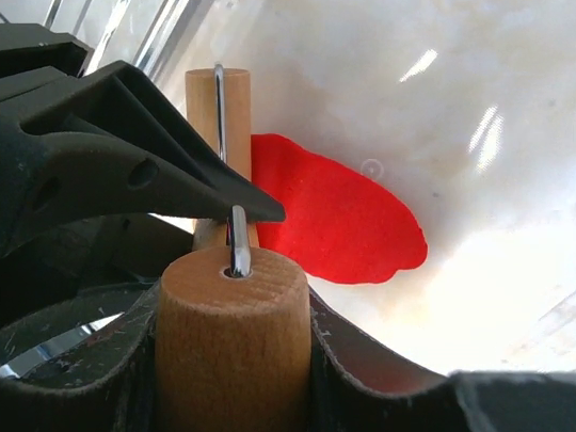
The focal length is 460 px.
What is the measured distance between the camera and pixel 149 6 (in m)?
0.257

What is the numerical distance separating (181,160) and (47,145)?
0.074 meters

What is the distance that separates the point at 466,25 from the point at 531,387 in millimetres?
205

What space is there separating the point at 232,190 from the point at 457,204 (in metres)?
0.126

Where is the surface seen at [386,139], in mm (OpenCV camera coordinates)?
(48, -38, 233)

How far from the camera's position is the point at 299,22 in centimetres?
23.2

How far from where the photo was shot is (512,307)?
0.237 meters

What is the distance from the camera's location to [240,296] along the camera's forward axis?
84 millimetres

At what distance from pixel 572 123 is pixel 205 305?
19.1 cm

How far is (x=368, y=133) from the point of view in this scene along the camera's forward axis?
0.236 meters

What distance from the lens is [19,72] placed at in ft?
0.351

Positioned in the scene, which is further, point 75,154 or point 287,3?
point 287,3

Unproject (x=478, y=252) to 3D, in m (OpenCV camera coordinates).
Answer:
(0.092, 0.018, 0.234)

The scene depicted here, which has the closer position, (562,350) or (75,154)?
(75,154)

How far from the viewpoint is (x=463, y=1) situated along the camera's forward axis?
204 mm

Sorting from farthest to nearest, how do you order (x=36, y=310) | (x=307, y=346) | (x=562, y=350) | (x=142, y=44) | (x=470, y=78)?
(x=142, y=44)
(x=562, y=350)
(x=470, y=78)
(x=36, y=310)
(x=307, y=346)

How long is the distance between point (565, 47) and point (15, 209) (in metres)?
0.213

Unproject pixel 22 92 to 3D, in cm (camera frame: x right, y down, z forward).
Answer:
(-5.0, -2.3, 8.3)

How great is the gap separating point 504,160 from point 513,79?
0.117 feet

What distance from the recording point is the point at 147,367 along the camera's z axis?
72 mm

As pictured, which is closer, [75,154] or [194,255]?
[75,154]

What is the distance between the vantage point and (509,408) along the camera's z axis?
3.4 centimetres

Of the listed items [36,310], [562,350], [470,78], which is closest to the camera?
[36,310]
